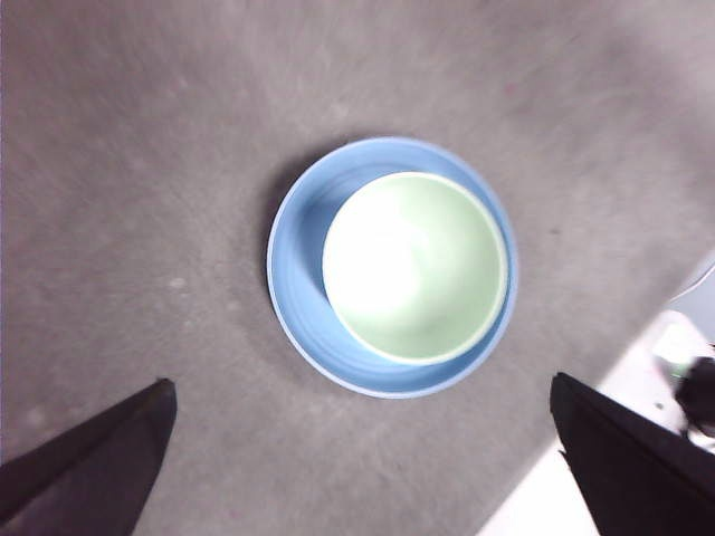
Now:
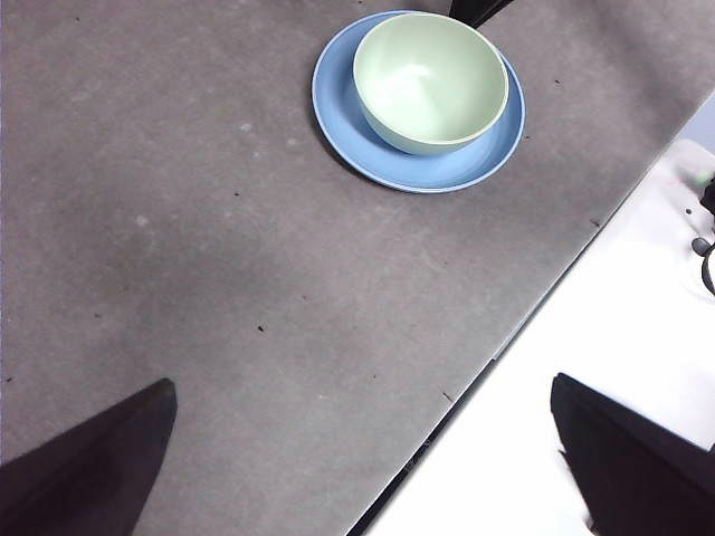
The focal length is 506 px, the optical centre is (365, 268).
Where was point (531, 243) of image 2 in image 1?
[493, 443]
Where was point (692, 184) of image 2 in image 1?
[668, 375]
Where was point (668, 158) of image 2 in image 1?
[651, 338]
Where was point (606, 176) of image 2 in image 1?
[585, 359]
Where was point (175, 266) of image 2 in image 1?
hidden
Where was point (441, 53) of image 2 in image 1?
[429, 206]
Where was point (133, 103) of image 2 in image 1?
[24, 241]
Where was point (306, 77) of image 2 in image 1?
[261, 213]
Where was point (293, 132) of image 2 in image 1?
[236, 292]
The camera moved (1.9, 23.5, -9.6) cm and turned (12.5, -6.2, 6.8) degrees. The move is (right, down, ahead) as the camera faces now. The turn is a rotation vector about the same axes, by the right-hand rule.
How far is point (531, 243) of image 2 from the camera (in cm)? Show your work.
Same point in image 1: (493, 443)
Lens distortion: small
Without the rotation = (493, 443) rotated by (-12.5, 6.2, -6.8) degrees = (601, 566)
Shift in y = 566 − 243 = 323 px
Pixels from centre = 566 − 268 = 298 px
Depth = (focal length × move down − pixels from centre × move ahead) ÷ shift = (506 × 23.5 − 298 × (-9.6)) ÷ 323 = (11891 − (-2860.8)) ÷ 323 = 14751.8 ÷ 323 = 45.7 cm
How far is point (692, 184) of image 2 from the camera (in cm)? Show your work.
Same point in image 1: (668, 375)
Lens distortion: small
Without the rotation = (668, 375) rotated by (-12.5, 6.2, -6.8) degrees = (793, 465)
Shift in y = 465 − 184 = 281 px
Pixels from centre = 465 − 268 = 197 px
Depth = (focal length × move down − pixels from centre × move ahead) ÷ shift = (506 × 23.5 − 197 × (-9.6)) ÷ 281 = (11891 − (-1891.2)) ÷ 281 = 13782.2 ÷ 281 = 49.0 cm
